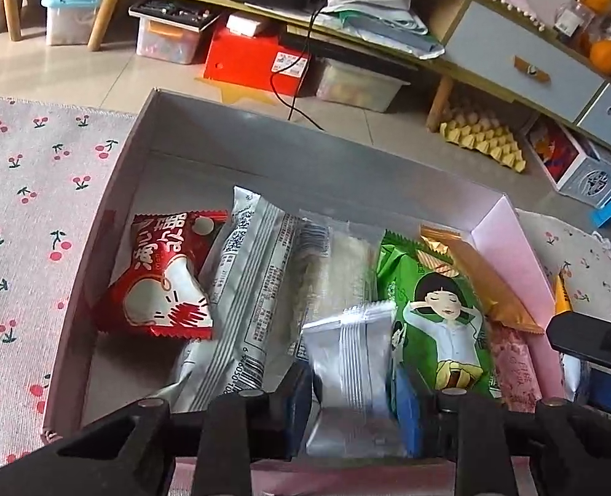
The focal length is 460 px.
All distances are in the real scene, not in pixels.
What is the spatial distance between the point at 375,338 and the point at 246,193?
0.391 ft

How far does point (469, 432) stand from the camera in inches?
3.08

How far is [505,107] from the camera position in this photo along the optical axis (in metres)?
1.344

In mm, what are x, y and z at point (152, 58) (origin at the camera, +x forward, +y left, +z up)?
(952, 359, 434)

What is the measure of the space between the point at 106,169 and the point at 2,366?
13.1 cm

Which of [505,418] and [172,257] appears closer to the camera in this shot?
[505,418]

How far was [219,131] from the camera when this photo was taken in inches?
10.03

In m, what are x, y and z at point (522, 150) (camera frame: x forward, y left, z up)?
(1.305, -0.676, 0.315)

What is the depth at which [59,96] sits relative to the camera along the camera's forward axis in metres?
0.776

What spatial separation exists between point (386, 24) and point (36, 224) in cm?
86.2

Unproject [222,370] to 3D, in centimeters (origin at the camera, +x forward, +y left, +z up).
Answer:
(16.0, 3.1, -4.4)

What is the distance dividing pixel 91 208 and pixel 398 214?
7.69 inches

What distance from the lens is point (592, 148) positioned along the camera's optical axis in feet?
3.711

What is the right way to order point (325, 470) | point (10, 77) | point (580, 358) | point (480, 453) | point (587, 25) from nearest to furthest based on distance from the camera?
point (480, 453) < point (325, 470) < point (580, 358) < point (10, 77) < point (587, 25)

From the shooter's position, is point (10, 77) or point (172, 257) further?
point (10, 77)

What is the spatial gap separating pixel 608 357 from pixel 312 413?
113 millimetres

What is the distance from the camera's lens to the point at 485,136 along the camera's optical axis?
1.183 m

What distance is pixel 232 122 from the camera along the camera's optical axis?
0.827ft

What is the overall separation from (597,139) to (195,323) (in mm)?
1334

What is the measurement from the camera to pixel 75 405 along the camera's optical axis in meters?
0.141

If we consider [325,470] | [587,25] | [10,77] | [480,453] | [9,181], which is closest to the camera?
[480,453]

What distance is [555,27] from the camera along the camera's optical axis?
2.995ft

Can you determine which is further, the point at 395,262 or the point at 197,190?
the point at 197,190
